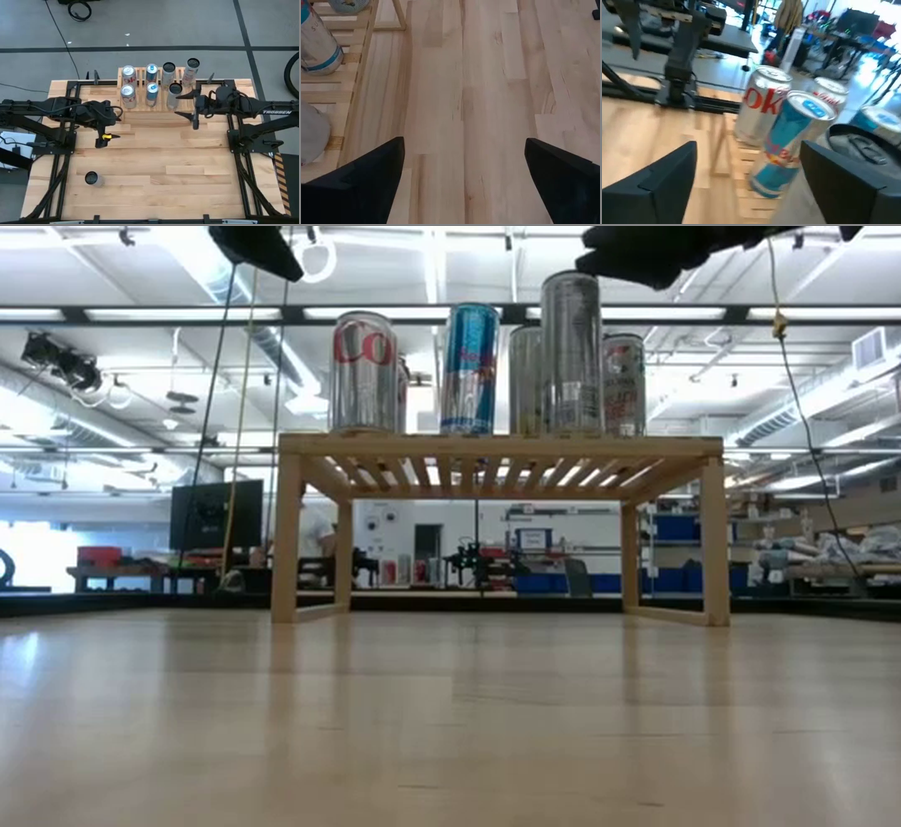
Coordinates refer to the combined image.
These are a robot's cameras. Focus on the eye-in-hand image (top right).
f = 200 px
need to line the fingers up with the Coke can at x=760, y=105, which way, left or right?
right
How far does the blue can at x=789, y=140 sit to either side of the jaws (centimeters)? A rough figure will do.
right: 5 cm
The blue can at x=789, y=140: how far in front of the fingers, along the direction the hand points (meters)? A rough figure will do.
0.09 m
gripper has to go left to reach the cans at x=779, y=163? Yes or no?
no
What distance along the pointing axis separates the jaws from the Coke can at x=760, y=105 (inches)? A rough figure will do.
7 in
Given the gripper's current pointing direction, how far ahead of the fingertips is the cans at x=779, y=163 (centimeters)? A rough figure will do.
10 cm
